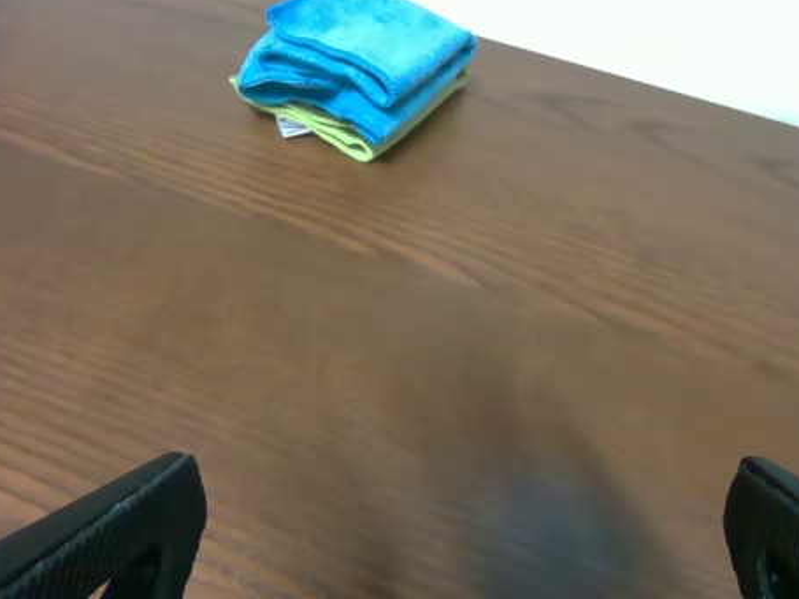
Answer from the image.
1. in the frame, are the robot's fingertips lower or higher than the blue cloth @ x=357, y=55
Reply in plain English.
In the frame, the robot's fingertips appear lower than the blue cloth @ x=357, y=55.
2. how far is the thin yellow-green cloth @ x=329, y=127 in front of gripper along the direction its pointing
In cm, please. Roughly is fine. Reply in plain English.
Estimated 32 cm.
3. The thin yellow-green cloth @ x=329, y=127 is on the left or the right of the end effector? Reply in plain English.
That's left.
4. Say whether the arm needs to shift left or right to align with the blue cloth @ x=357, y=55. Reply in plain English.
Going by the photo, left.
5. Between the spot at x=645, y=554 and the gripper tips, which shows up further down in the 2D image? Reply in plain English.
In the 2D image, the spot at x=645, y=554 appears further down.
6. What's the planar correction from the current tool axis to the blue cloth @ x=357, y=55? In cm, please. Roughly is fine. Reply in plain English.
The gripper should go 6 cm to the left and 5 cm up.
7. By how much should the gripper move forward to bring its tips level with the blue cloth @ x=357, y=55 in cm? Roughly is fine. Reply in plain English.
Still 30 cm.
